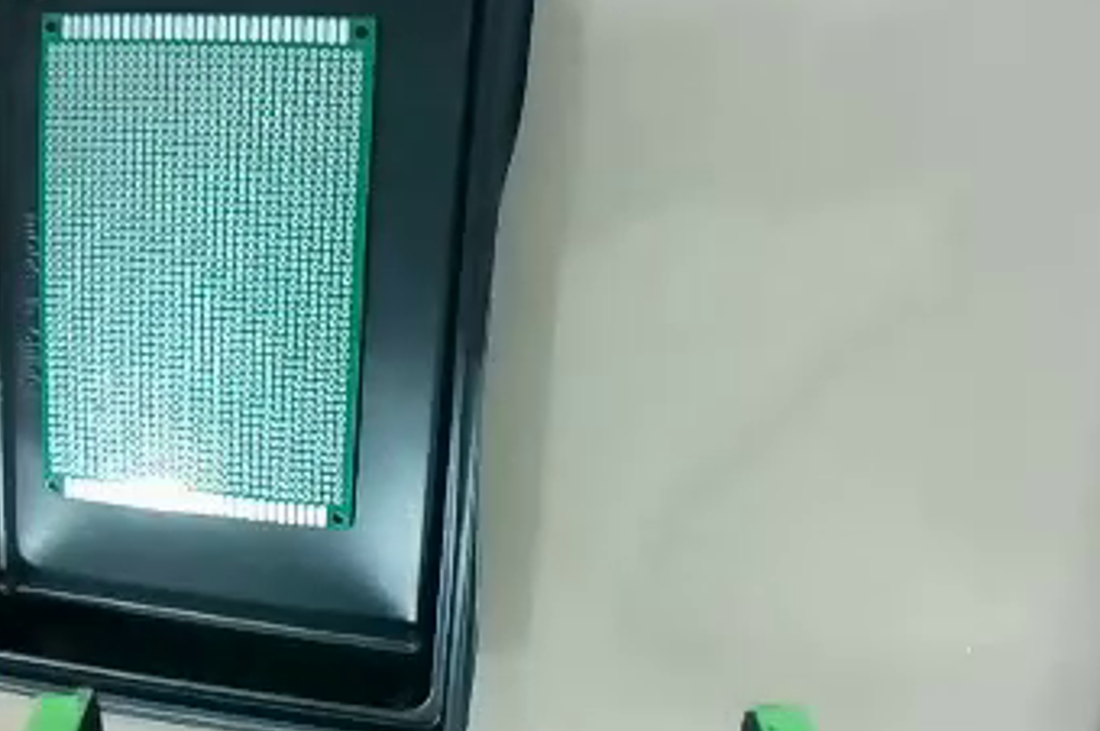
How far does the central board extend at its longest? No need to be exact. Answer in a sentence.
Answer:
It measures roughly 0.12m.
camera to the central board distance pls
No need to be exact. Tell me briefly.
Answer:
Maybe 0.26m.
